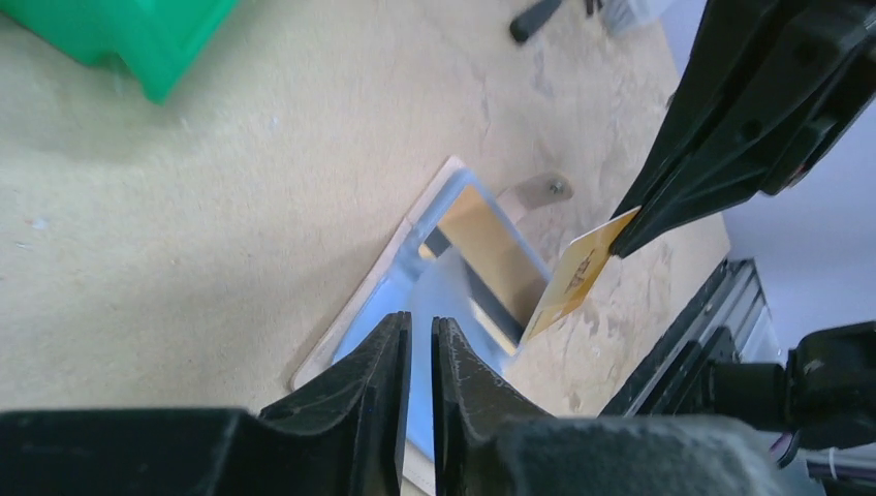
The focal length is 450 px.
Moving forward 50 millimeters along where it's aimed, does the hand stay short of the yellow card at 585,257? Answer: Yes
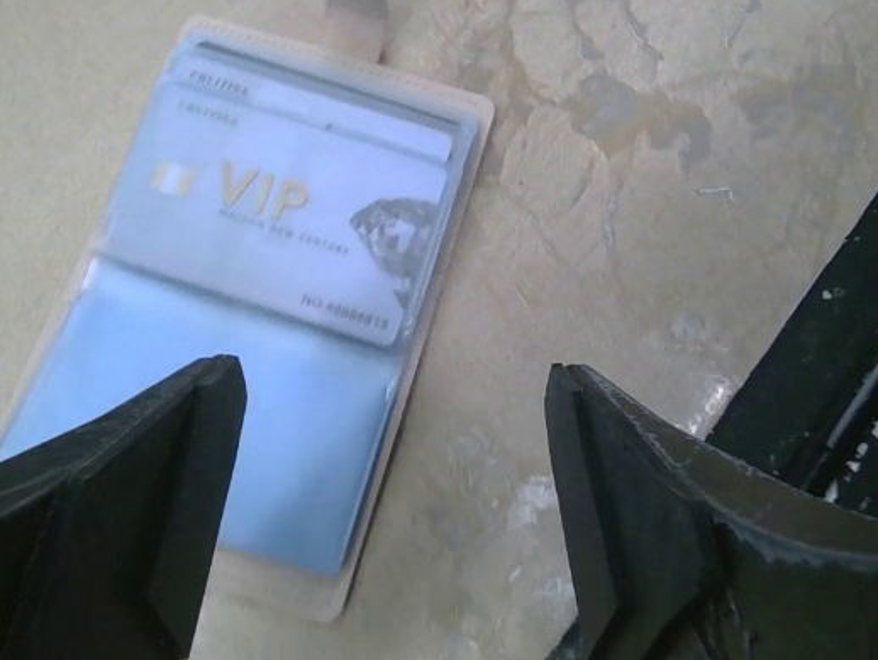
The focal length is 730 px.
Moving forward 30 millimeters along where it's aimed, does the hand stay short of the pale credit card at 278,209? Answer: Yes
